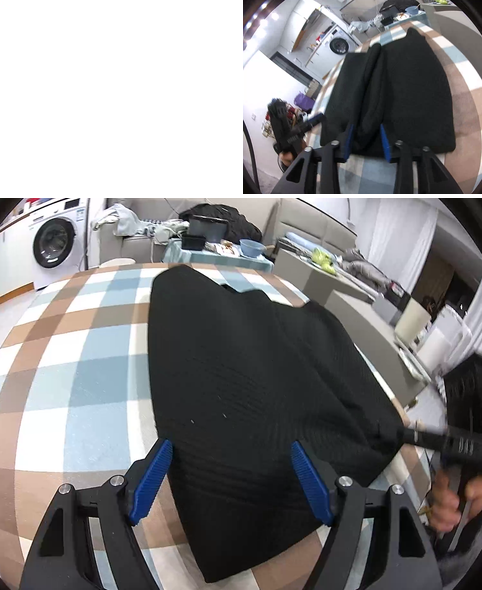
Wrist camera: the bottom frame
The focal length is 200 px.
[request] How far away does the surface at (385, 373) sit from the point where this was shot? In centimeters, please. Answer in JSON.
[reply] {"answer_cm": 45}
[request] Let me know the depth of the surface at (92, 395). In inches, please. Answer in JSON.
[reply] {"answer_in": 7}
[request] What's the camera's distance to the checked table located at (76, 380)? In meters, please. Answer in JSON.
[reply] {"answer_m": 0.18}
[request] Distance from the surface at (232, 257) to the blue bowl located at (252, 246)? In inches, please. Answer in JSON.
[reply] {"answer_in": 11}
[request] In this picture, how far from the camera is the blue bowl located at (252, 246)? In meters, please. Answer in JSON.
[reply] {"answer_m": 1.18}
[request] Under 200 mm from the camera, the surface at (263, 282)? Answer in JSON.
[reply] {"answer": false}
